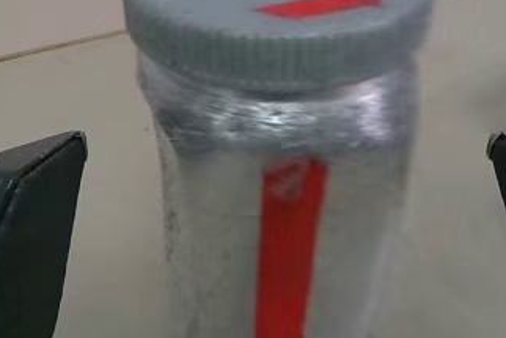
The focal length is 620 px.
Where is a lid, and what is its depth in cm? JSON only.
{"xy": [242, 0], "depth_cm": 8.5}
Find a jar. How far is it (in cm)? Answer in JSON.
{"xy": [278, 24], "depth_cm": 8.0}
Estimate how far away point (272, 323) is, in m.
0.109
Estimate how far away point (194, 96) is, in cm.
8.5
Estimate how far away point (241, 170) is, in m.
0.088
